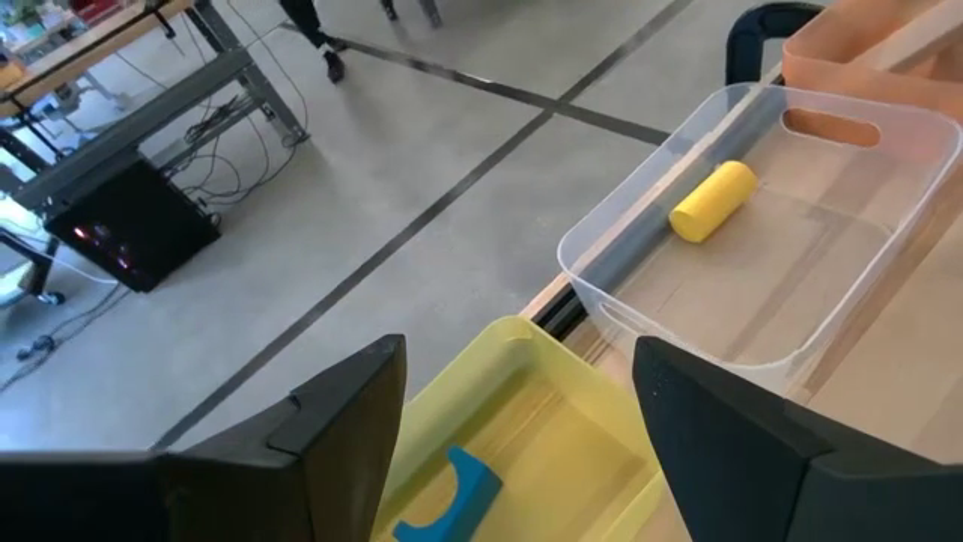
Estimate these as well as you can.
> Quick check: width of the yellow cylinder near (727, 187)? Round it.
approx. 3 cm
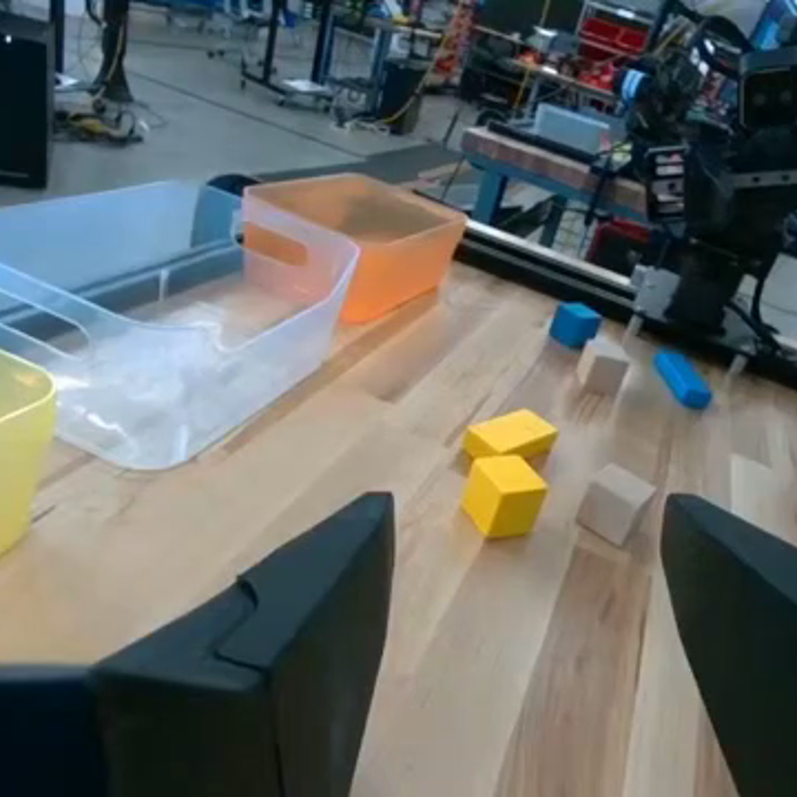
> Quick check: width of the tan cube near (616, 497)? Round it.
approx. 3 cm
